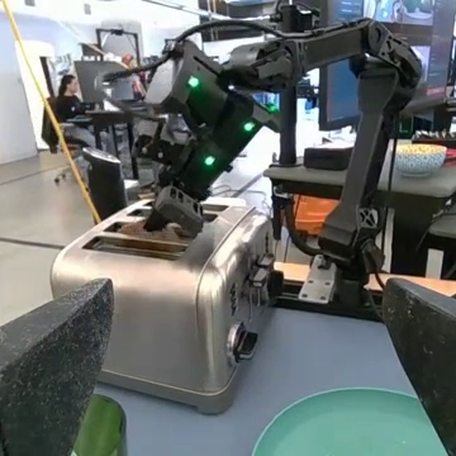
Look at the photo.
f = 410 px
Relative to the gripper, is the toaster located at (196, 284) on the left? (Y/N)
Y

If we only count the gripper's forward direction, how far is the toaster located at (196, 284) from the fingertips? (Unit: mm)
312 mm

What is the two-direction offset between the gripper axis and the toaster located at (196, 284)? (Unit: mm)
left 33 mm; down 154 mm

